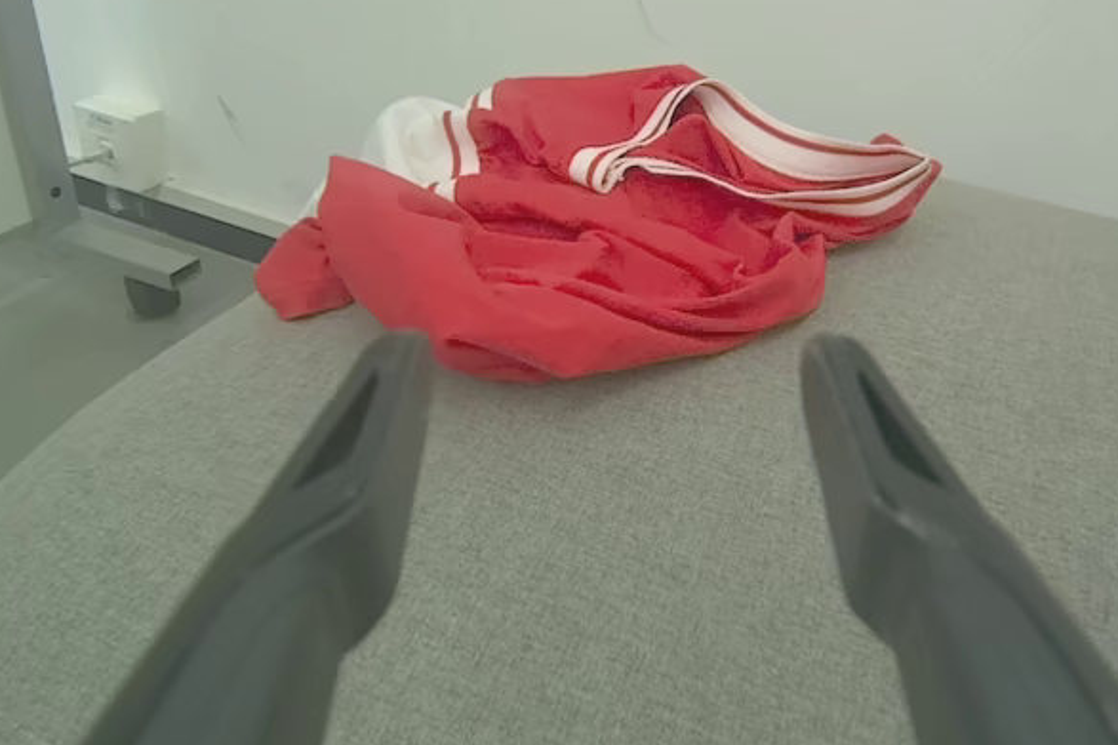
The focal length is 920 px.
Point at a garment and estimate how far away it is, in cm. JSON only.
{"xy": [600, 237], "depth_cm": 35.6}
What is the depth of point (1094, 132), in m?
0.662
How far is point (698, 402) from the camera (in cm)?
32.1
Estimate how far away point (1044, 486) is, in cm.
29.0
